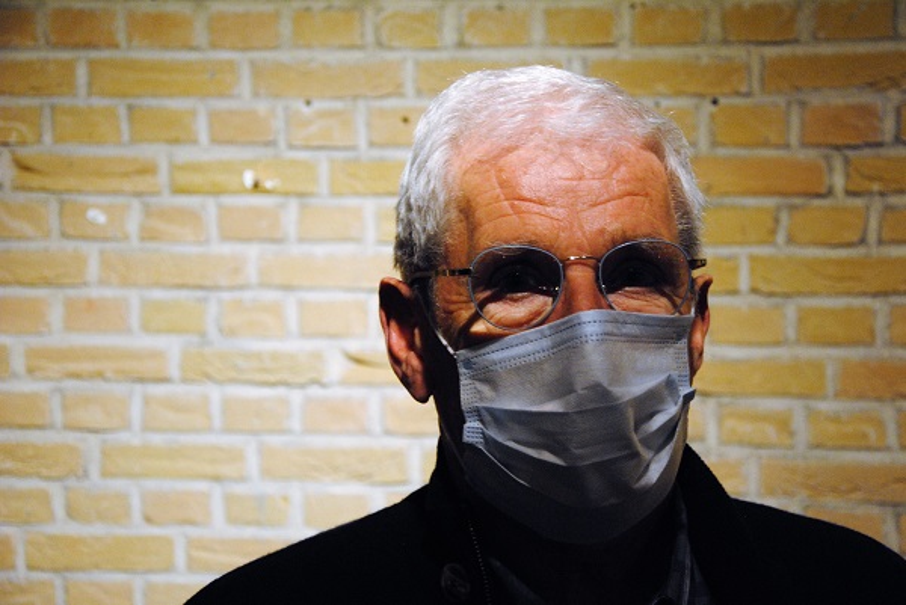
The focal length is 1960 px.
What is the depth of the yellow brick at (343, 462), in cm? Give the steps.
Edge pixels: (262, 461), (407, 466)
Real size ~ 21.2 cm
Size in pixels = sqrt((407 - 262)**2 + (466 - 461)**2) = 145 px
Distance = focal length * real size / size in pixels = 1960 * 21.2 / 145 = 286.6 cm
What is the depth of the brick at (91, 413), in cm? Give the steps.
Edge pixels: (62, 410), (128, 410)
Real size ~ 9.2 cm
Size in pixels = 128 - 62 = 66 px
Distance = focal length * real size / size in pixels = 1960 * 9.2 / 66 = 273.2 cm
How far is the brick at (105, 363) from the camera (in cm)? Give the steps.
Edge pixels: (25, 360), (167, 364)
Real size ~ 21.0 cm
Size in pixels = sqrt((167 - 25)**2 + (364 - 360)**2) = 142 px
Distance = focal length * real size / size in pixels = 1960 * 21.0 / 142 = 289.9 cm
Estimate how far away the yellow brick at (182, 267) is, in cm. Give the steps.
Edge pixels: (100, 267), (245, 272)
Real size ~ 19.7 cm
Size in pixels = sqrt((245 - 100)**2 + (272 - 267)**2) = 145 px
Distance = focal length * real size / size in pixels = 1960 * 19.7 / 145 = 266.3 cm
